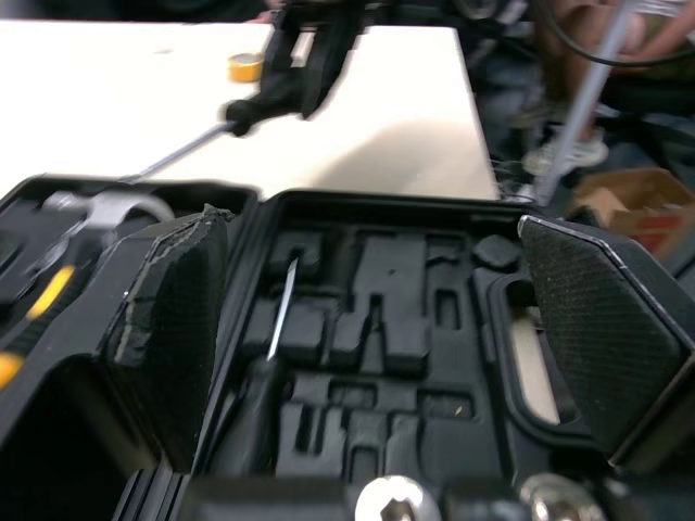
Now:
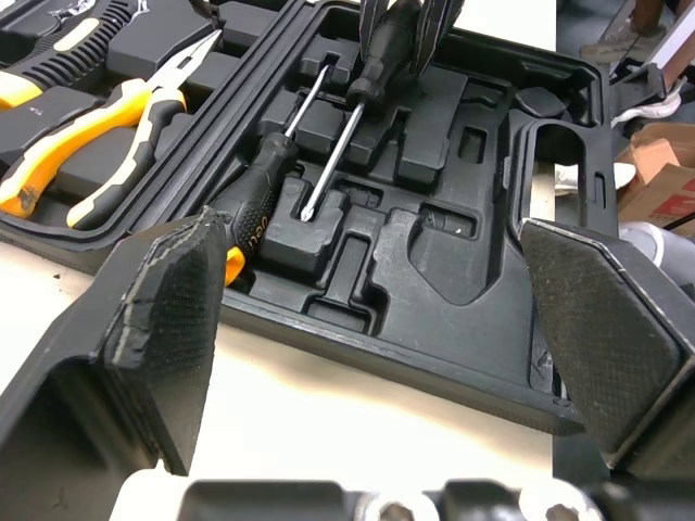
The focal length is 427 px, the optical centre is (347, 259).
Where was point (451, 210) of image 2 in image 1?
[446, 390]
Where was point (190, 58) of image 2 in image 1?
hidden
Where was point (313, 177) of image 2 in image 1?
[306, 388]
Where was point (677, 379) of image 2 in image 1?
on the gripper
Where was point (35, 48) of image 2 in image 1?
[11, 318]
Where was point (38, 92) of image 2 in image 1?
[17, 369]
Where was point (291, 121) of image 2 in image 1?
[273, 335]
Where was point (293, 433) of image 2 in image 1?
out of view
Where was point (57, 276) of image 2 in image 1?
out of view
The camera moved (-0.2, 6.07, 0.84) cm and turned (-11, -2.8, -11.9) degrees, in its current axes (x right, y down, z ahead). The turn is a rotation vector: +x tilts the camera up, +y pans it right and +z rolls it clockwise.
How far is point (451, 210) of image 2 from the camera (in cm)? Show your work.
In image 1: (446, 390)
Lens distortion: small
With the camera's turn undone = (446, 390) rotated by (11, 2.8, 11.9) degrees = (443, 325)
Shift in y = 325 - 210 = 115 px
Pixels from centre = 325 - 259 = 66 px
Depth = (focal length * move down - pixels from centre * move ahead) / shift = (427 * 6.07 - 66 * 0.84) / 115 = (2591.89 - 55.44) / 115 = 2536.45 / 115 = 22.1 cm
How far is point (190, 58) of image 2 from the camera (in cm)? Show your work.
In image 1: hidden, so can't triangulate
Depth: about 23.3 cm
